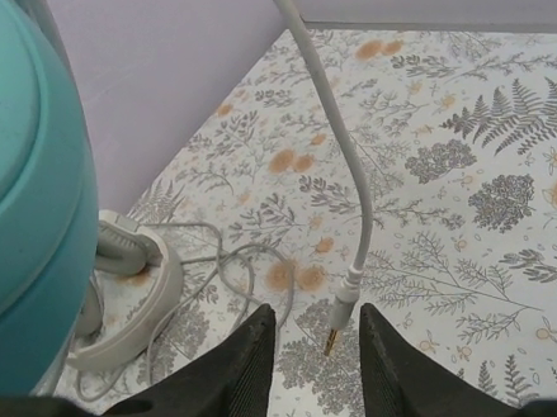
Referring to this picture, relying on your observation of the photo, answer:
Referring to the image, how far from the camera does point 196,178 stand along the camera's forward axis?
75.3cm

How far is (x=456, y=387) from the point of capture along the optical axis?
0.081 m

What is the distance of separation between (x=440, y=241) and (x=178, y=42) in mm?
583

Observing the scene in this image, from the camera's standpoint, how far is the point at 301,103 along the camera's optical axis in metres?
0.712

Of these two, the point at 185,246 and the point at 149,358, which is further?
the point at 185,246

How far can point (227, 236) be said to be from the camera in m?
0.620

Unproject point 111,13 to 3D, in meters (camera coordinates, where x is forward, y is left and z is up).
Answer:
(0.770, 0.242, 0.283)

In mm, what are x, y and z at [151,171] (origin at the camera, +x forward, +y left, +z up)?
(864, 211, 60)

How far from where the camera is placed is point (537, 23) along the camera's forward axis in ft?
1.786

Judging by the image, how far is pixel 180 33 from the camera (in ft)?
2.742

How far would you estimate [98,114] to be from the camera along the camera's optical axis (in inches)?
31.35

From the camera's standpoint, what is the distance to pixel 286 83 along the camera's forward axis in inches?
30.49

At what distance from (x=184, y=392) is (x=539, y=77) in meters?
0.516

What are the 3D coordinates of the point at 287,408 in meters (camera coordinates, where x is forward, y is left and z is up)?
(0.420, -0.008, -0.174)

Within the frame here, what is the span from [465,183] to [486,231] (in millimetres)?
63

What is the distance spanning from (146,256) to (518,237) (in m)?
0.449

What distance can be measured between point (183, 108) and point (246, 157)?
22.2 centimetres

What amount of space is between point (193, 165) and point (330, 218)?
1.034 ft

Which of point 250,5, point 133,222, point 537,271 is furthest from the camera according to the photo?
point 250,5

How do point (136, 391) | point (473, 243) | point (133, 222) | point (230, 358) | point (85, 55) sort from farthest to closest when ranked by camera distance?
point (85, 55)
point (133, 222)
point (136, 391)
point (473, 243)
point (230, 358)

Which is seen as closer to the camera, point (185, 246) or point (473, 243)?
point (473, 243)

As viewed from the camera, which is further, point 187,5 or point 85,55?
point 187,5

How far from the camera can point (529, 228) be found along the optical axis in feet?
1.284
